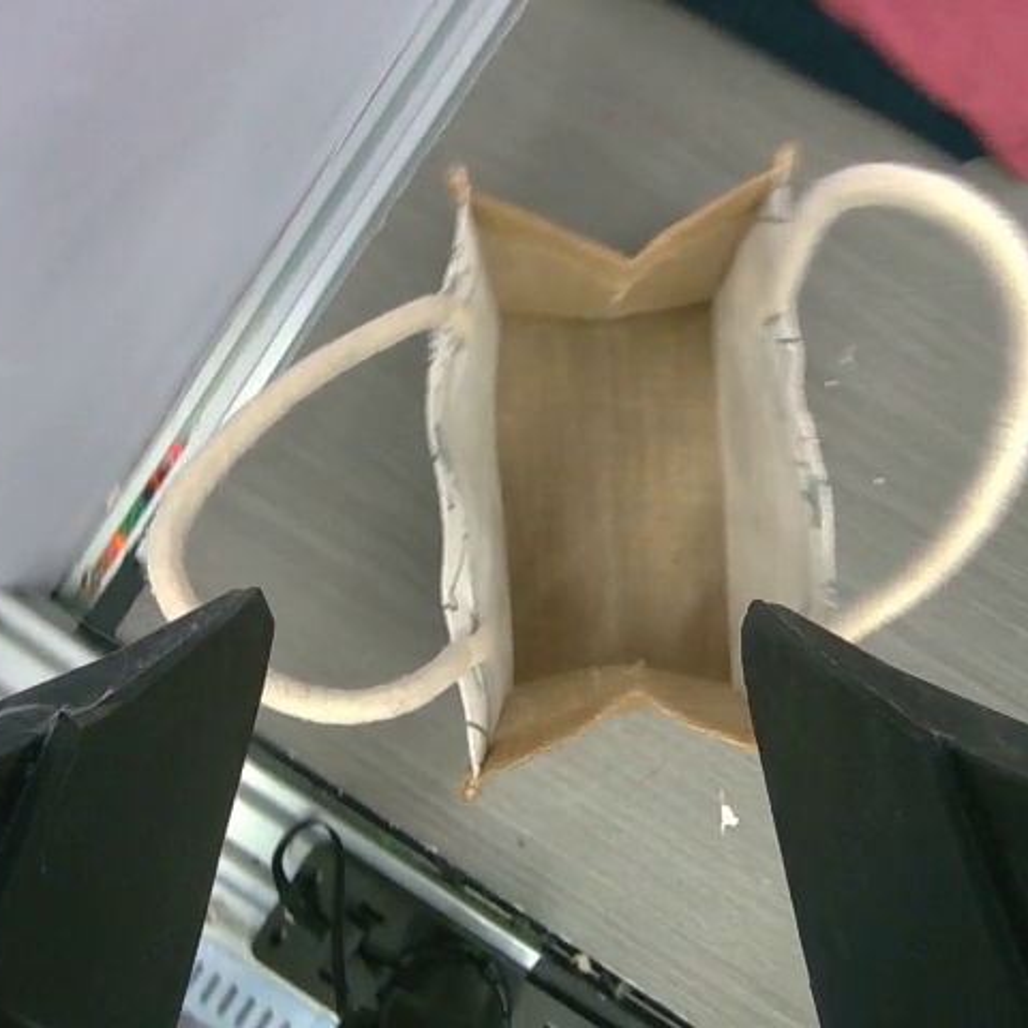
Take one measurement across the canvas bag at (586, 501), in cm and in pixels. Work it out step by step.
Actual size ≈ 19.7 cm
Edges: (388, 718), (894, 166)
Apparent size = sqrt((894 - 388)^2 + (718 - 166)^2) = 749 px
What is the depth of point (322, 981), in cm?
42.8
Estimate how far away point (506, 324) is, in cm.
43.8
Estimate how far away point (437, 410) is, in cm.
29.0
